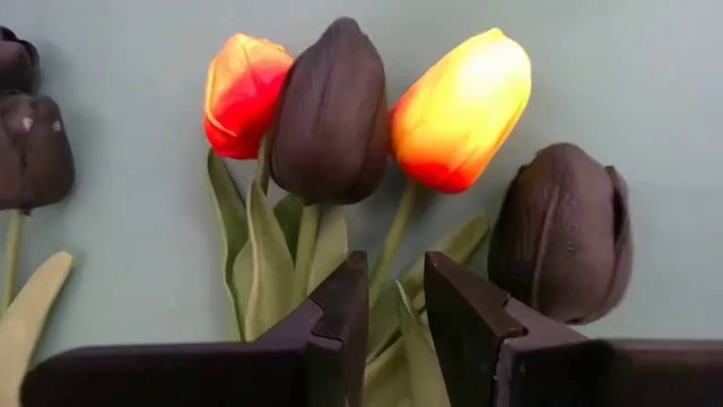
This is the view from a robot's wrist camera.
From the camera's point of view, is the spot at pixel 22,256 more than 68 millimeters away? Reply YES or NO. YES
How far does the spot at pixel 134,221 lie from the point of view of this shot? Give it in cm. The depth is 15.0 centimeters.
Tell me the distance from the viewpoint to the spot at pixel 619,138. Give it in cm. About 10.8 centimeters.
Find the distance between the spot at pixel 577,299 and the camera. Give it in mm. Maybe 89 millimeters.
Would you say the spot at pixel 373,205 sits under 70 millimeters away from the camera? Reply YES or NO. NO
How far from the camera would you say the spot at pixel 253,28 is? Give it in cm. It's roughly 13.8 centimeters from the lens.
